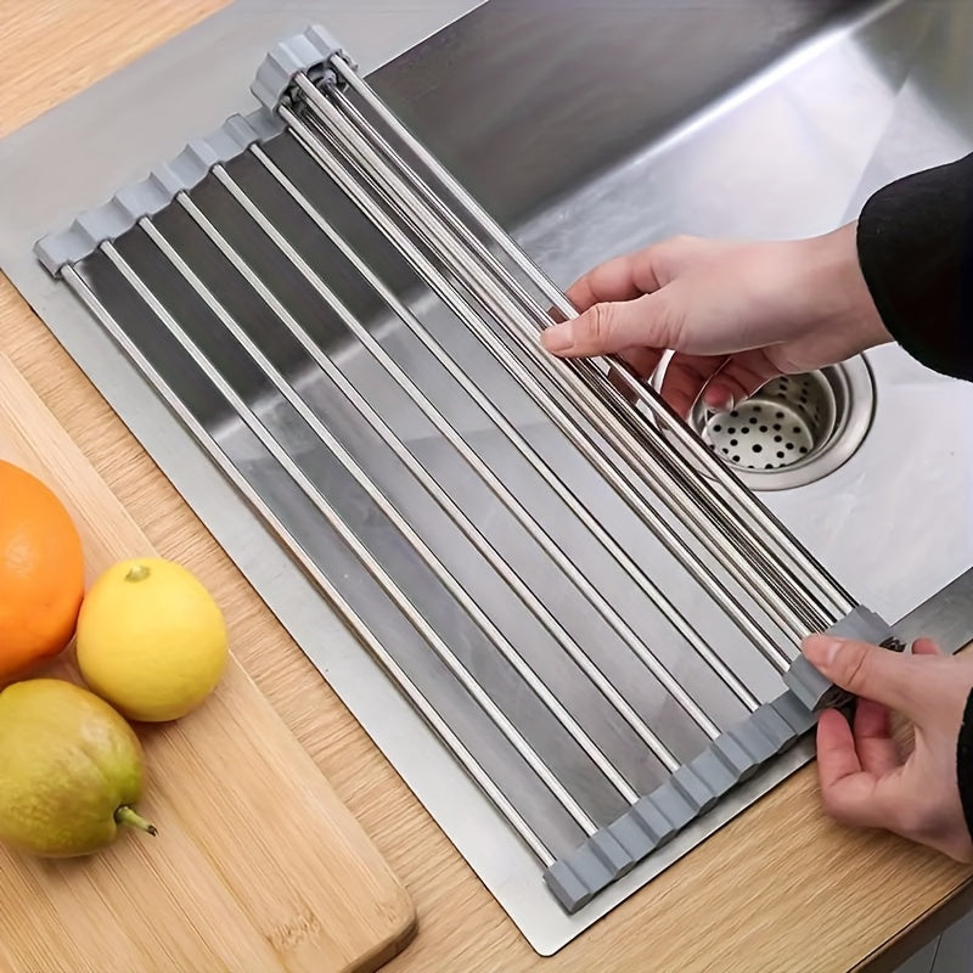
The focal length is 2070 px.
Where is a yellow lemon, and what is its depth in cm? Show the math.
Position in the image: (151, 640)
Endpoints: (128, 561), (174, 719)
Size in the image = √((174 − 128)² + (719 − 561)²) = 165 px
Physical size ≈ 7.0 cm
Distance from the camera = focal length × physical size / size in the image = 2070 × 7.0 / 165 = 87.8 cm
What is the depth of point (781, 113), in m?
1.304
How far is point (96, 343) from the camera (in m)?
1.009
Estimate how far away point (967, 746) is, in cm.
86.8
